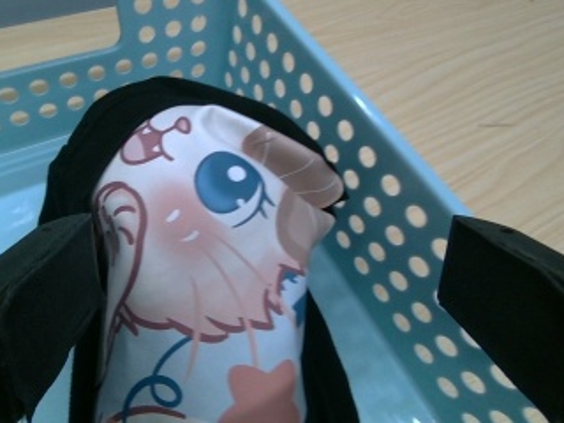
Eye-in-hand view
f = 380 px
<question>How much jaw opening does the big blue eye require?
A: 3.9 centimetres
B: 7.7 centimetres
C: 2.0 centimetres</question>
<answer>C</answer>
